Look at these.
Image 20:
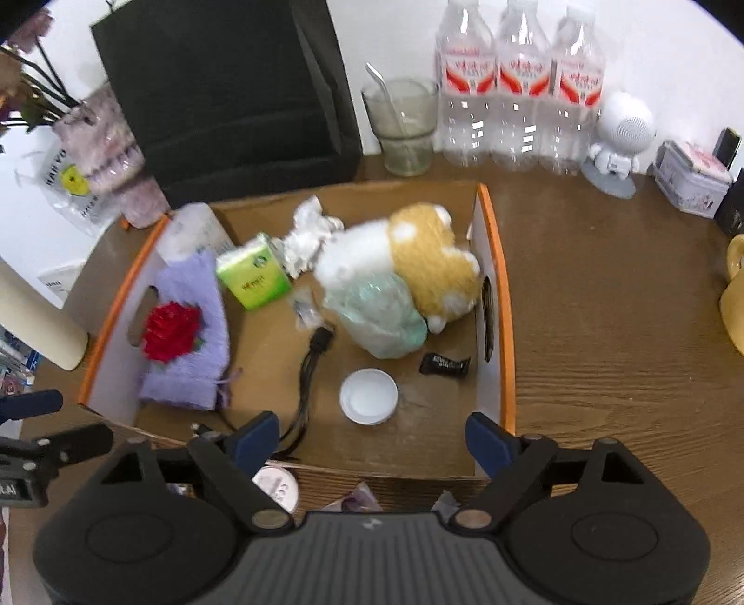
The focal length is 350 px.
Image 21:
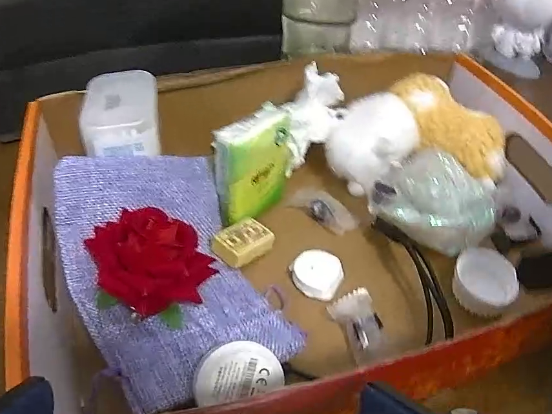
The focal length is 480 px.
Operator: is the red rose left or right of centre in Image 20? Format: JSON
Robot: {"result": "left"}
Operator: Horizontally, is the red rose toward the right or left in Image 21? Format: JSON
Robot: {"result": "left"}
